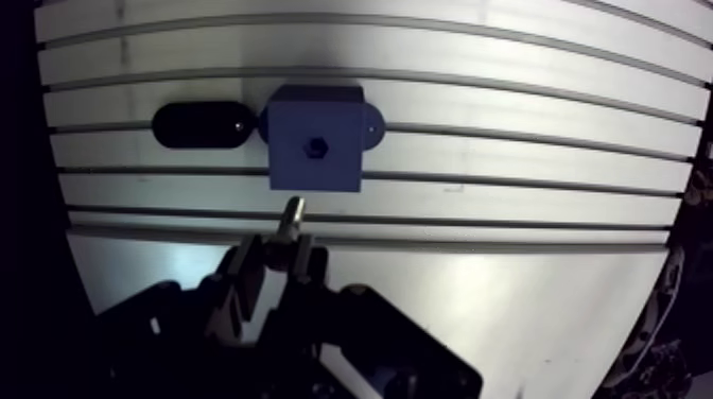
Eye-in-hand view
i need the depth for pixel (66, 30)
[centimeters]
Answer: around 32.0 cm
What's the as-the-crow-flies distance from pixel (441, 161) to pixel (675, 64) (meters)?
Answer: around 0.311 m
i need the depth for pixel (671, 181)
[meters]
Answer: around 0.399 m
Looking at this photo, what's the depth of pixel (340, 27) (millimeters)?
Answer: around 334 mm
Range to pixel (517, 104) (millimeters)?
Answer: around 365 mm
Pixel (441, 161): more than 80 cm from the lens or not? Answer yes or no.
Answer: no
